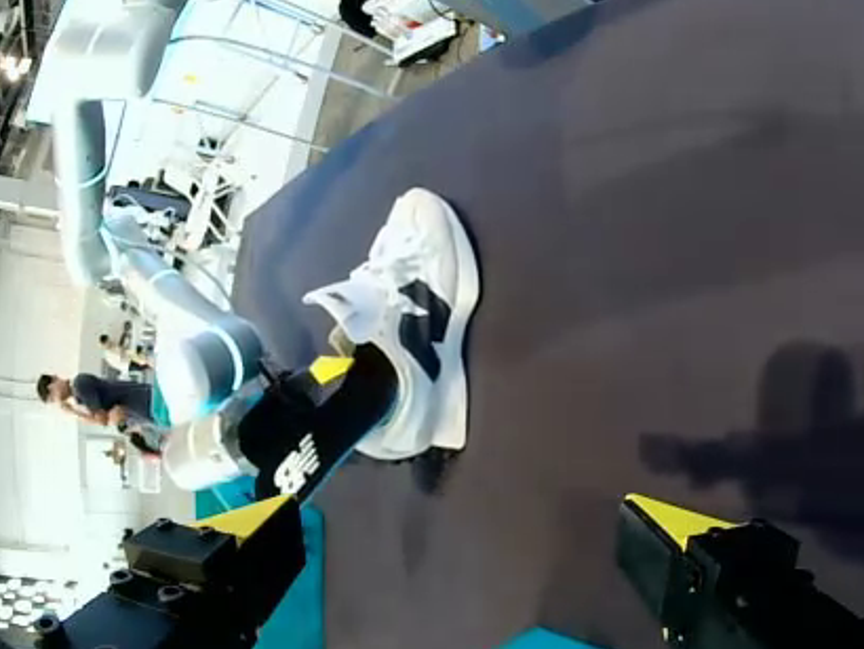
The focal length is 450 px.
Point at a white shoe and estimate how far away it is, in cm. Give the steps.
Location: (407, 302)
Edge pixels: (375, 239), (451, 449)
Size in the image = √((451 - 375)² + (449 - 239)²) = 223 px
True size ≈ 22.6 cm
Distance from the camera = focal length · true size / size in the image = 450 · 22.6 / 223 = 45.6 cm
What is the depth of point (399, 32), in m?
2.09
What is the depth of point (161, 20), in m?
0.39
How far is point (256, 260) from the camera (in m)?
1.02
